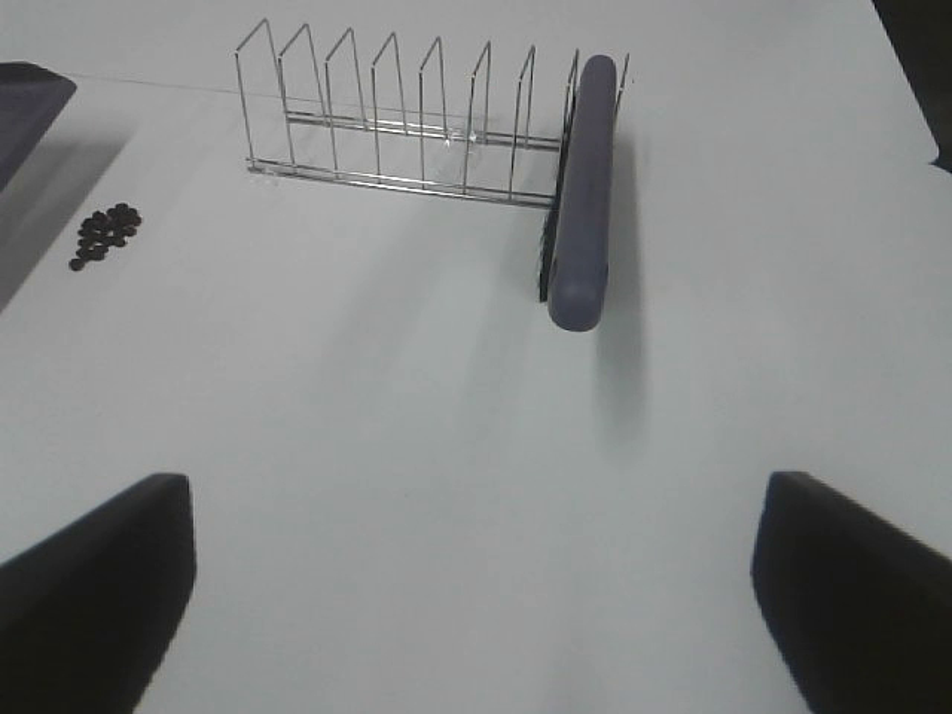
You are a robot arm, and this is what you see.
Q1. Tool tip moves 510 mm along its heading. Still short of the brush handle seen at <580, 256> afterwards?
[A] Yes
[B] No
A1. B

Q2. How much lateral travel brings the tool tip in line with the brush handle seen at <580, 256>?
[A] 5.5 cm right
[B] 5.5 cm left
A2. A

